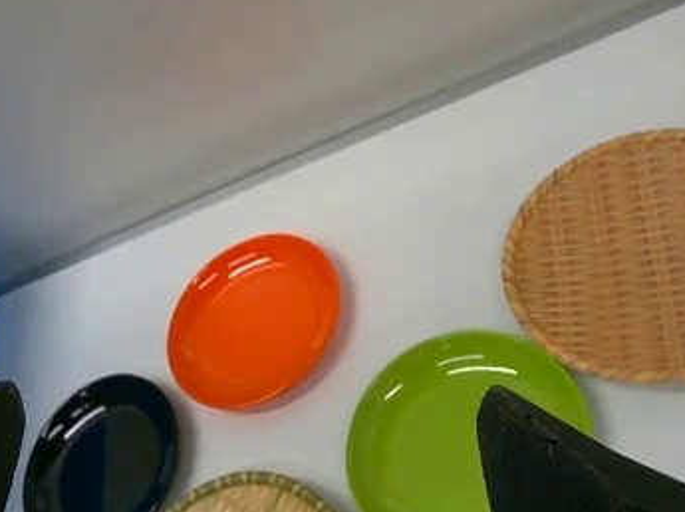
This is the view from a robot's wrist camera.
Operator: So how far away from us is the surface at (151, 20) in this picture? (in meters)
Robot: 0.585 meters
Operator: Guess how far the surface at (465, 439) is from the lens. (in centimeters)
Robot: 48.3 centimeters
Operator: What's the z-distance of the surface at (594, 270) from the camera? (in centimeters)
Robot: 50.4 centimeters
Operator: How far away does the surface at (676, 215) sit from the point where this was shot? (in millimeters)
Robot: 502 millimeters
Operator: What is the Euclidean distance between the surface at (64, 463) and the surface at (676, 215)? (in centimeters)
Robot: 48.2 centimeters
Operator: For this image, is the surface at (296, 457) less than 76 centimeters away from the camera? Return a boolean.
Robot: true
